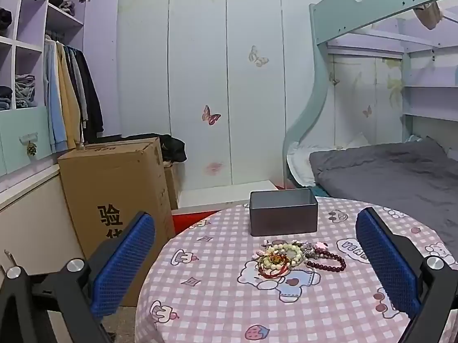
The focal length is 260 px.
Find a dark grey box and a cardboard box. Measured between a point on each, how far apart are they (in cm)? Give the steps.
Dark grey box: pixel (287, 212), depth ≈ 49.6 cm
Cardboard box: pixel (170, 167), depth ≈ 137.8 cm
Offset across the image ≈ 54.2 cm
Depth offset = 137.8 − 49.6 = 88.2 cm
Straight-line distance = √(offset across the image² + depth offset²) = √(54.2² + 88.2²) = 103.5 cm
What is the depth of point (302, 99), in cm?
176.6
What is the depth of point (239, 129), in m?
1.710
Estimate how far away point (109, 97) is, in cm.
141.6
